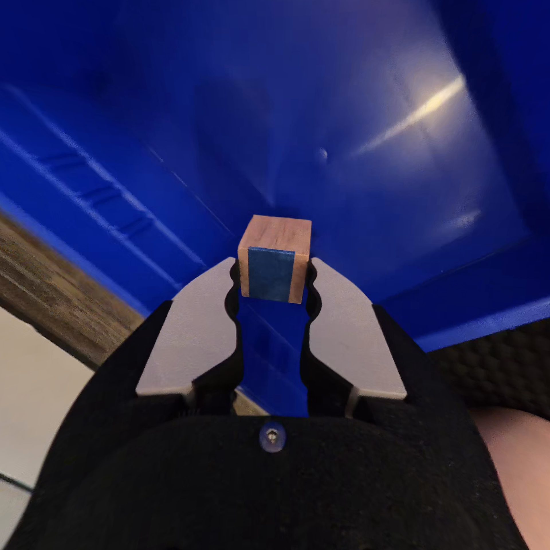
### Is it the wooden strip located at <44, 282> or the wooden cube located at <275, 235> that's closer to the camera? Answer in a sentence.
Between the wooden strip located at <44, 282> and the wooden cube located at <275, 235>, the one closer to the camera is the wooden cube.

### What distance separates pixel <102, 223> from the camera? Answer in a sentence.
The photo places pixel <102, 223> at a depth of 12.5cm.

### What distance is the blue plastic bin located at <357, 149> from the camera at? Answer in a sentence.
The range from the camera to the blue plastic bin located at <357, 149> is 14.7cm.

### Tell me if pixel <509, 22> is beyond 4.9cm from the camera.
yes

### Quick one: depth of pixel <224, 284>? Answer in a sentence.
Seen from the camera, pixel <224, 284> lies at a depth of 10.2cm.

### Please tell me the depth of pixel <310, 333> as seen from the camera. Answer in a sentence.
From the lens, pixel <310, 333> is about 7.9cm away.

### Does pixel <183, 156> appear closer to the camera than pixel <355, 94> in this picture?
no

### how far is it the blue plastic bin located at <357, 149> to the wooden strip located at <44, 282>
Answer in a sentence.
The wooden strip located at <44, 282> lies at a distance from the blue plastic bin located at <357, 149> of about 211.5cm.

